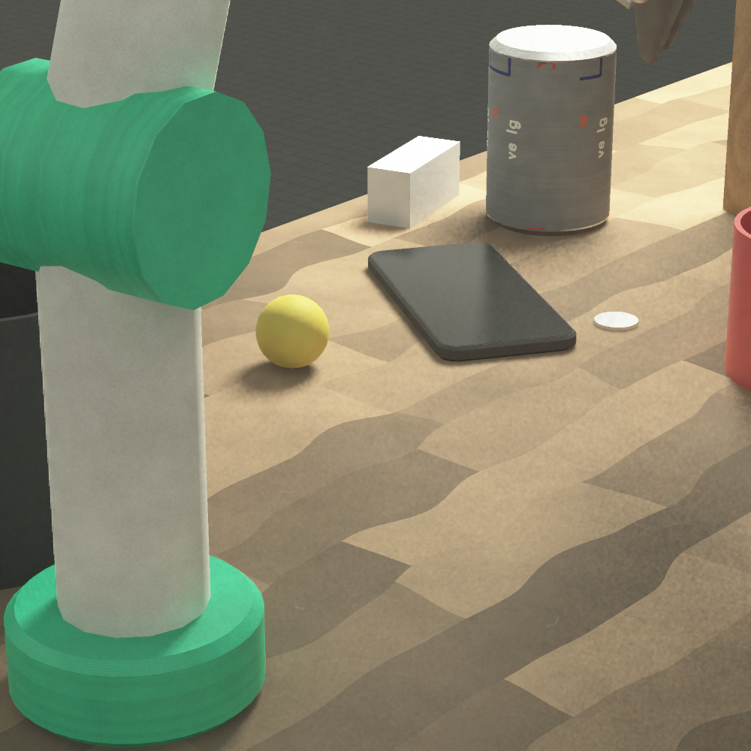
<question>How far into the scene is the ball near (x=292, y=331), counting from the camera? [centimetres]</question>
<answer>Approximately 104.6 cm.</answer>
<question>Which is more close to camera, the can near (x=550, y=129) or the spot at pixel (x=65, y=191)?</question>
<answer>The spot at pixel (x=65, y=191).</answer>
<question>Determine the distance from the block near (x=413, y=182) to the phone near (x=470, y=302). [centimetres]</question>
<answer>Approximately 15.3 cm.</answer>
